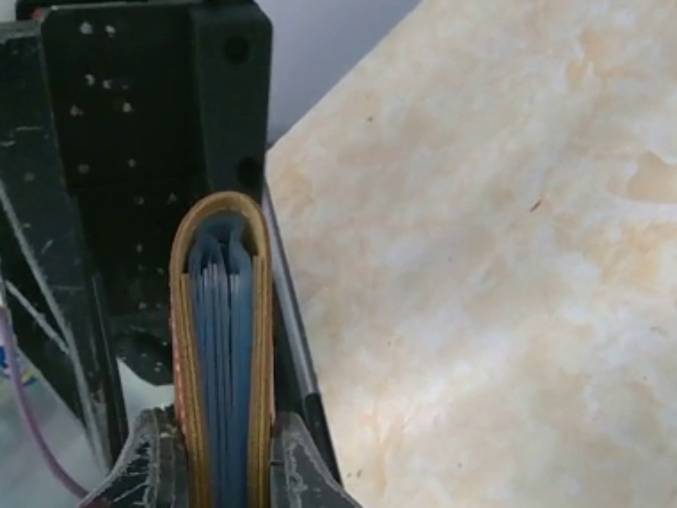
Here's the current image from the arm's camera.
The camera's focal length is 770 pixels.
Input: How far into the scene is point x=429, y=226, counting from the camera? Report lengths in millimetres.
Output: 540 mm.
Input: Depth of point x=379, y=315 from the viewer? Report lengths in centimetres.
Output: 53.0 cm.
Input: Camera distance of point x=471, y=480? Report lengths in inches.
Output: 16.3 in.
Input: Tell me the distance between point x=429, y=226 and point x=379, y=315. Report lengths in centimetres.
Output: 7.0 cm.
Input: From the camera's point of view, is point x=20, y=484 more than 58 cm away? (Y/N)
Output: Y.
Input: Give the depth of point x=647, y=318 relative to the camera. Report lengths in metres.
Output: 0.396 m.
